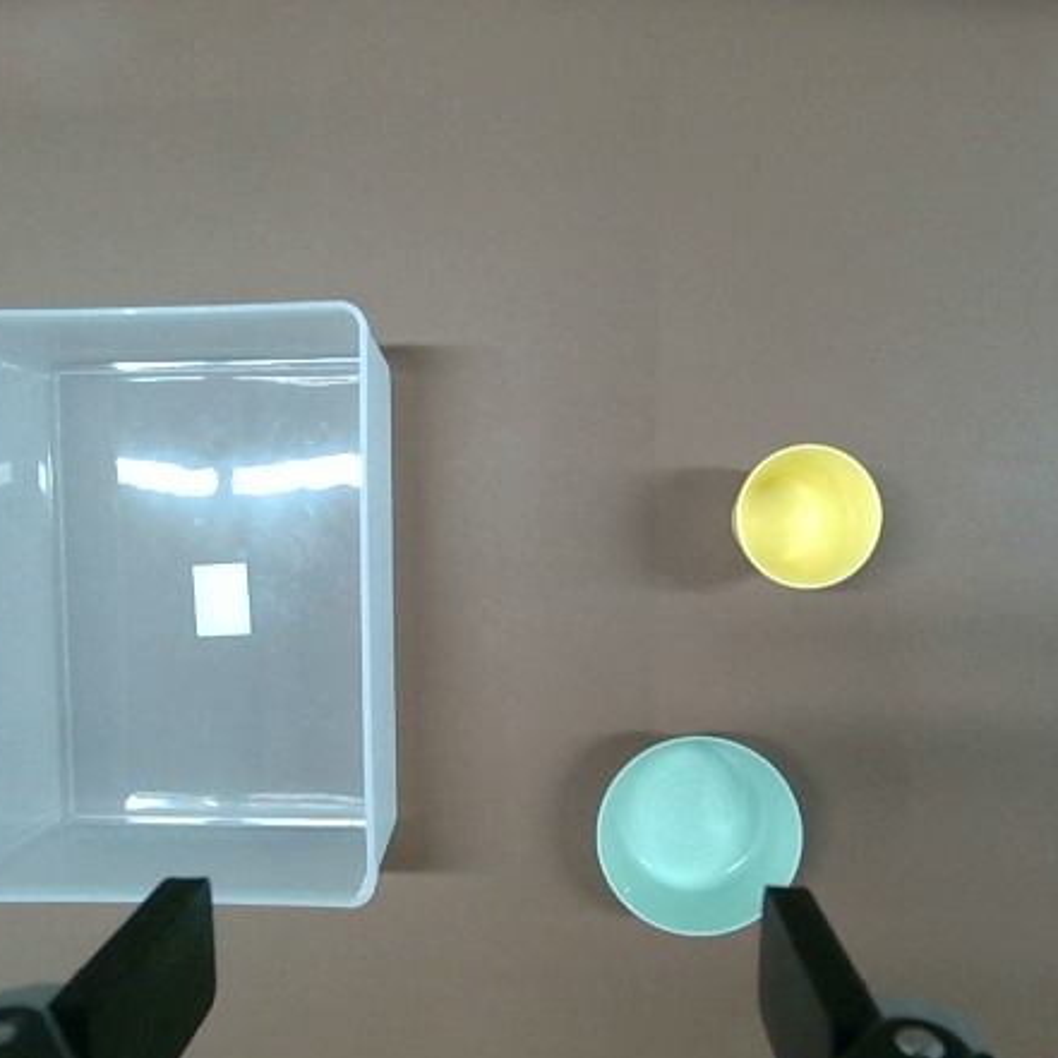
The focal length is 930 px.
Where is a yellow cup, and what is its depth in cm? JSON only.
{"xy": [812, 517], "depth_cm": 57.1}
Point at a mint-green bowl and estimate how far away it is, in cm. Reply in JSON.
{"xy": [699, 836], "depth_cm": 58.7}
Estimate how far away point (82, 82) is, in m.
0.58
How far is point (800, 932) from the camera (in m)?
0.13
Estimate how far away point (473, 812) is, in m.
0.59
